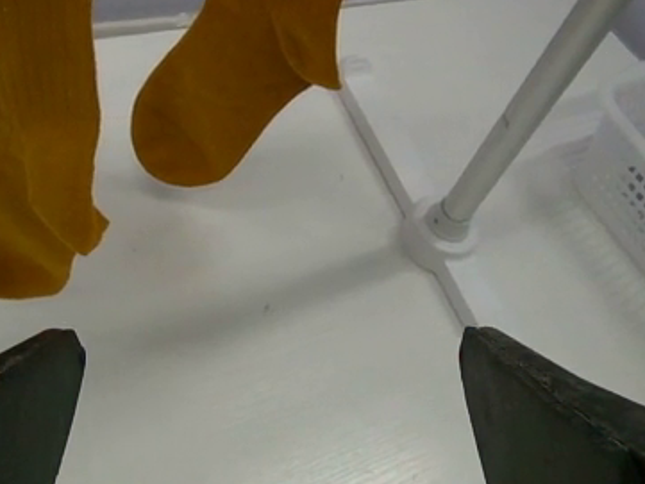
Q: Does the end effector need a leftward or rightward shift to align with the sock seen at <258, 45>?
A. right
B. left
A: B. left
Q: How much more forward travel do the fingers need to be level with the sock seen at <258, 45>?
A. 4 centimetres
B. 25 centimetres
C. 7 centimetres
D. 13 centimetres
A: B. 25 centimetres
